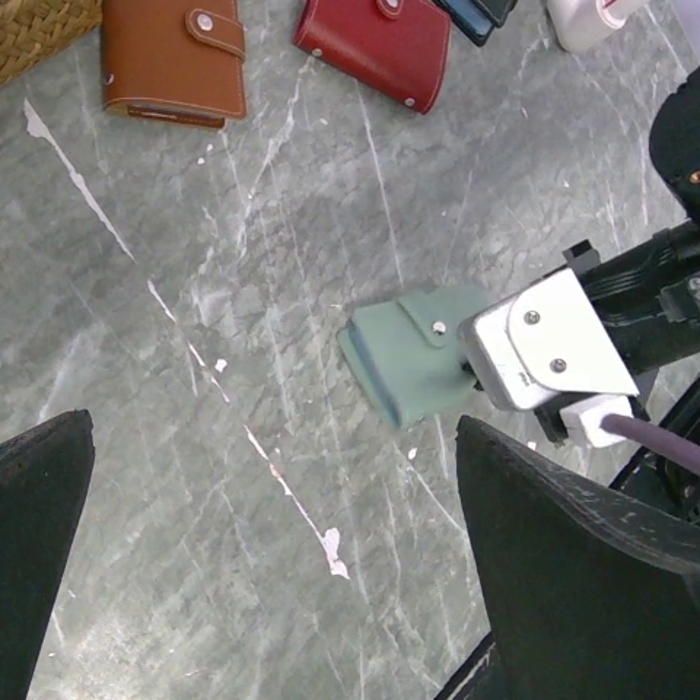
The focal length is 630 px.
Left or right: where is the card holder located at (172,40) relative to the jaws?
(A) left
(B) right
A
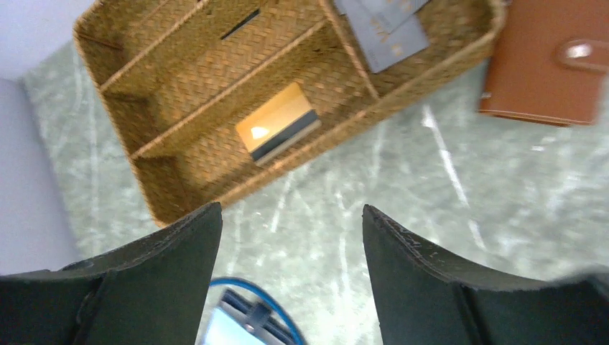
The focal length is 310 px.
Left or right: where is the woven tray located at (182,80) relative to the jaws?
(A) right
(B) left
B
